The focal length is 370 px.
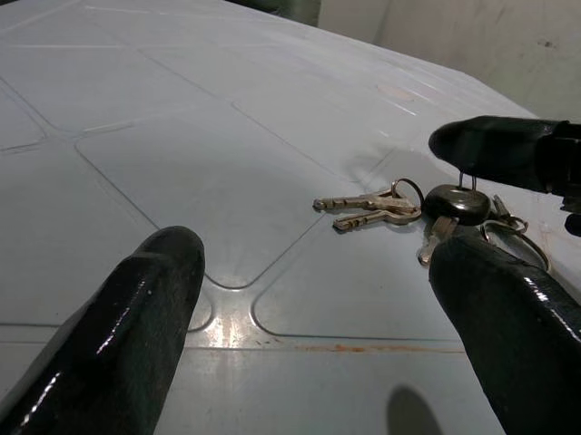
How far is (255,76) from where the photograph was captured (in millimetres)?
324

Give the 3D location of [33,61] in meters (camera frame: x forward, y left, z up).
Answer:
(0.215, 0.154, 0.091)

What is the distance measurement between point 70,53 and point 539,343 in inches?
11.50

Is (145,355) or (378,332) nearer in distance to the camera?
(145,355)

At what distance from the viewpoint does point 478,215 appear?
7.71 inches

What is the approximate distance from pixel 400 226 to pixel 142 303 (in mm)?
141

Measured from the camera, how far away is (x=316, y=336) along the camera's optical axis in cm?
11.3

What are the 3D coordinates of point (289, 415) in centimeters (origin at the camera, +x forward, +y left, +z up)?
(9.2, 0.1, -5.0)

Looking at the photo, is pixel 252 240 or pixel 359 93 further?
pixel 359 93

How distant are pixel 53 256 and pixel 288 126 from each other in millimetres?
171

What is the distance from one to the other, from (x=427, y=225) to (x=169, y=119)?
0.152 meters

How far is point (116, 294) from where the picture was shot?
6.5cm

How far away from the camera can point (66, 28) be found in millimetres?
285

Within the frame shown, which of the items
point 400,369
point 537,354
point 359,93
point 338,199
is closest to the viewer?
point 537,354

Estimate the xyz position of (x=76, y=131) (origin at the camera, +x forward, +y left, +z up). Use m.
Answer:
(0.166, 0.099, 0.038)

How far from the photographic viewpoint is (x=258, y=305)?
116mm

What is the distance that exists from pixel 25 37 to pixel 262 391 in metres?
0.280

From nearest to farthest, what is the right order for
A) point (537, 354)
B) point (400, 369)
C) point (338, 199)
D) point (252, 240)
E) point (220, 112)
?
point (537, 354), point (400, 369), point (252, 240), point (338, 199), point (220, 112)

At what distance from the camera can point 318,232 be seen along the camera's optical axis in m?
0.157

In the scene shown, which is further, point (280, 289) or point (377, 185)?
point (377, 185)

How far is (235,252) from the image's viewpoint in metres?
0.133

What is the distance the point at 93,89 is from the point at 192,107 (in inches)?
2.17

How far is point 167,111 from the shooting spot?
21.1cm
